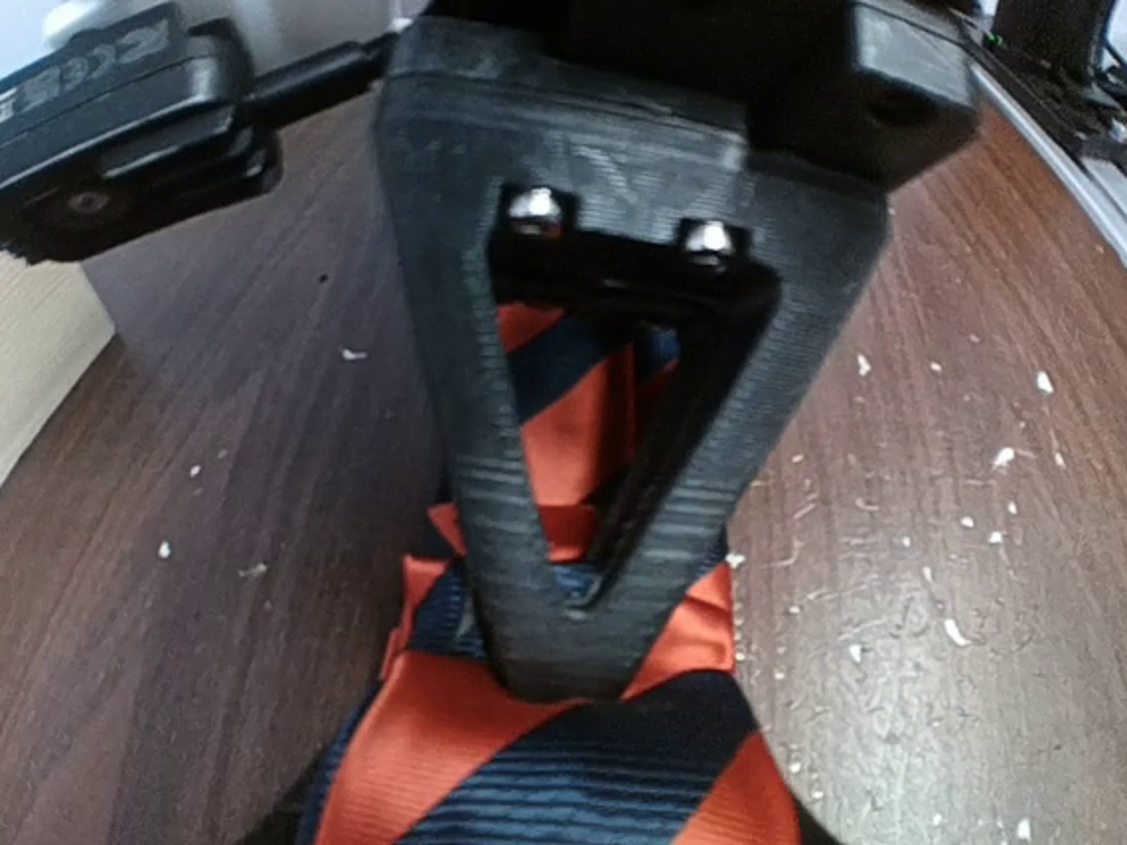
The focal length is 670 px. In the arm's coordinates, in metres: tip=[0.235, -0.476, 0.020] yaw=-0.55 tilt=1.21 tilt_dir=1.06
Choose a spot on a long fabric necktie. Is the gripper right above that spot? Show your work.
Long fabric necktie: at (443, 761)
Where the gripper would land: (539, 736)
Gap right in the image ≈ -0.008 m
Gap up in the image ≈ -0.011 m
Image right, in the arm's axes = (cos(yaw), sin(yaw)) = (cos(-0.55), sin(-0.55)) = (0.853, -0.523)
Image up, in the arm's axes = (-sin(yaw), cos(yaw)) = (0.523, 0.853)
Move = gap right × image right + gap up × image up = -0.008 × (0.853, -0.523) + (-0.011) × (0.523, 0.853) = (-0.013, -0.005) m
Target = tip + move = (0.235, -0.476) + (-0.013, -0.005) = (0.222, -0.481) m
Length of the move = √((-0.013)² + (-0.005)²) = 0.014 m
Lined up (within 0.02 m)? 0.014 < 0.02, so yes
